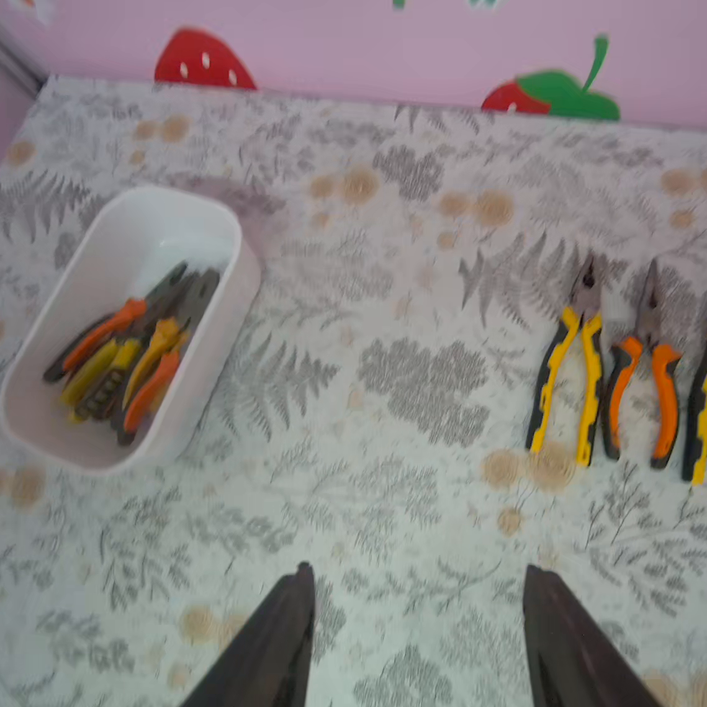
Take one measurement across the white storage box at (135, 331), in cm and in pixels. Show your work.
True size: about 17.9 cm
Edge pixels: (53, 291), (220, 373)
Apparent size = sqrt((220 - 53)^2 + (373 - 291)^2) = 186 px
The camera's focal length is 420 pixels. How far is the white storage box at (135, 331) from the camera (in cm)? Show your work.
Depth = focal length * true size / apparent size = 420 * 17.9 / 186 = 40.4 cm
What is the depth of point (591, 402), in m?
0.351
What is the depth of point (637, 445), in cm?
34.4
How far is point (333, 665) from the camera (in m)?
0.330
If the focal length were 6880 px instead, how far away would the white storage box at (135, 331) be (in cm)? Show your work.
Depth = focal length * true size / apparent size = 6880 * 17.9 / 186 = 662.1 cm
